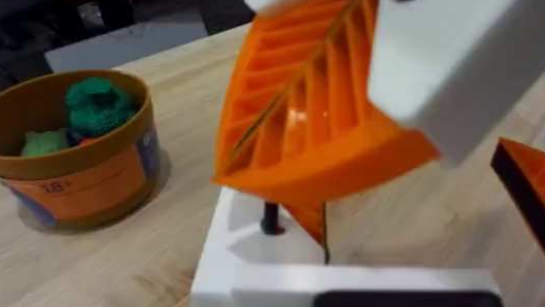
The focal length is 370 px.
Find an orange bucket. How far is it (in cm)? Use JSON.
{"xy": [89, 177], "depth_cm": 30.4}
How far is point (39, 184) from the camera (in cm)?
29.1
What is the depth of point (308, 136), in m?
0.112
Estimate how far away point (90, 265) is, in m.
0.318
